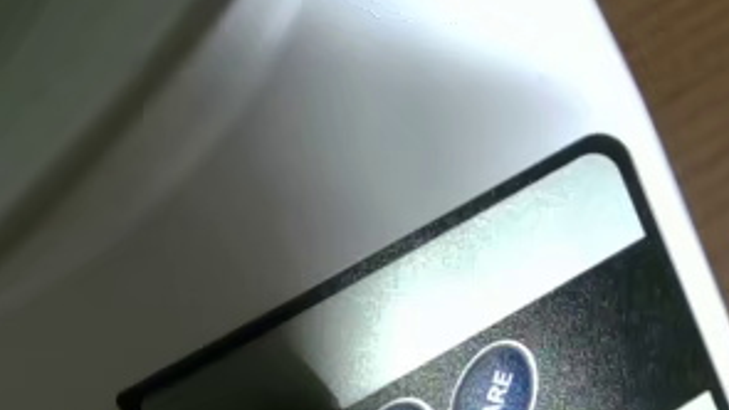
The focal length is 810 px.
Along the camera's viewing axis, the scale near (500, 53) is 3.9in out.
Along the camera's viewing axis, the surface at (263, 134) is 3.6in out.
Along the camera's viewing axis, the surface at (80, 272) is 3.5in out.
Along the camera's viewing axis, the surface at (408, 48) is 3.8in out.
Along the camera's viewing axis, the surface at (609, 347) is 4.2in out.
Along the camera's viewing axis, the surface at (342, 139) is 3.7in out.
